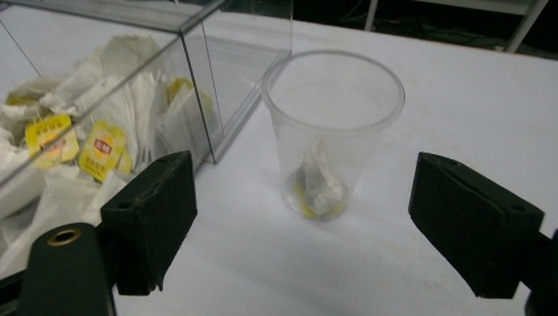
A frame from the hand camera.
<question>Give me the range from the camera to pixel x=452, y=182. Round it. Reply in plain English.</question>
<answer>In camera coordinates, pixel x=452, y=182 has a depth of 8 centimeters.</answer>
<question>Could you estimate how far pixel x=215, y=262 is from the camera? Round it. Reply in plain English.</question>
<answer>The distance from the camera to pixel x=215, y=262 is 18 centimeters.</answer>
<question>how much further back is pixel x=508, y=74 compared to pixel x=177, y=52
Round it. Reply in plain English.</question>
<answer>The depth gap between pixel x=177, y=52 and the farther pixel x=508, y=74 is 16 centimeters.</answer>
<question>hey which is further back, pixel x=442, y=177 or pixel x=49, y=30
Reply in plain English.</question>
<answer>Of pixel x=442, y=177 and pixel x=49, y=30, the camera is farther from pixel x=49, y=30.</answer>
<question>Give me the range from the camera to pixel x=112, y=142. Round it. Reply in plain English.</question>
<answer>The estimated depth of pixel x=112, y=142 from the camera is 17 centimeters.</answer>
